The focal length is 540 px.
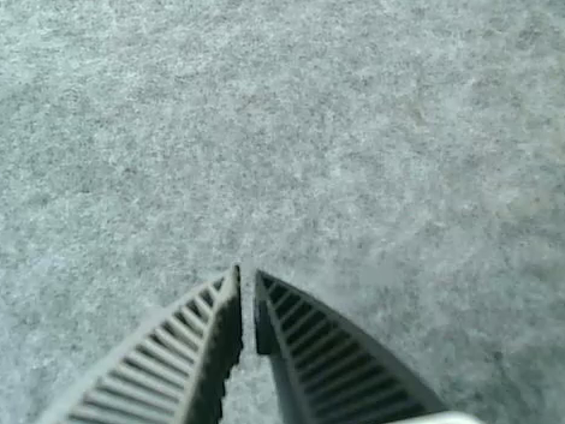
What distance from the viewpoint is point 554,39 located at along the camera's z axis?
0.178m

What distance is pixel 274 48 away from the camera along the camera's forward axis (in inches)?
7.64

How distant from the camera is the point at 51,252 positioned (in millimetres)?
182

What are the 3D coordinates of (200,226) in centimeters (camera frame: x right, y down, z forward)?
(-2.6, 0.5, 17.5)

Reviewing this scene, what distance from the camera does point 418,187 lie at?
16.7 cm

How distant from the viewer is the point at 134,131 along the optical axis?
191mm

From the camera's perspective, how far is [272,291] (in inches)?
4.65

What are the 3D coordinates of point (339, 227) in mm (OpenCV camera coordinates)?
(18, 5, 167)

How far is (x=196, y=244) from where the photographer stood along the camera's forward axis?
173 mm

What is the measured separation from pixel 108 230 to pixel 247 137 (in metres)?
0.055

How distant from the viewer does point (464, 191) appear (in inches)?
6.49

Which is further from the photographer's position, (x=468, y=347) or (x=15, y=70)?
(x=15, y=70)

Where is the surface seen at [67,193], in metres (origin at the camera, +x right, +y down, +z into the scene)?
(-0.073, -0.006, 0.186)

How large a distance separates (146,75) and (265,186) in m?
0.065

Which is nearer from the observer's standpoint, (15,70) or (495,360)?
(495,360)

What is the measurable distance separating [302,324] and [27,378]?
10.9cm

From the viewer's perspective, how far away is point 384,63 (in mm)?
185

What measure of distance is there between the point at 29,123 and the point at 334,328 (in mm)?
150

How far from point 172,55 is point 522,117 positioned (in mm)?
124

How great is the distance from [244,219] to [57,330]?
0.068 m
